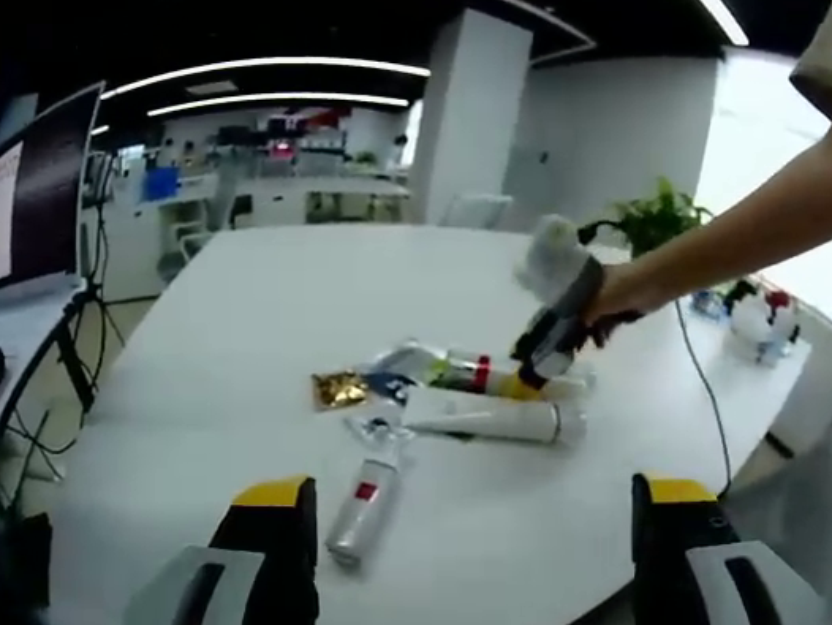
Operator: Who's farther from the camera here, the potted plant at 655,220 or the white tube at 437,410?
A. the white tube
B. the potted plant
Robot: B
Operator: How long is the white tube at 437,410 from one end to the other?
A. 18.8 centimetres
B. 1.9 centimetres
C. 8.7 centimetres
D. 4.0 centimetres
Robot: A
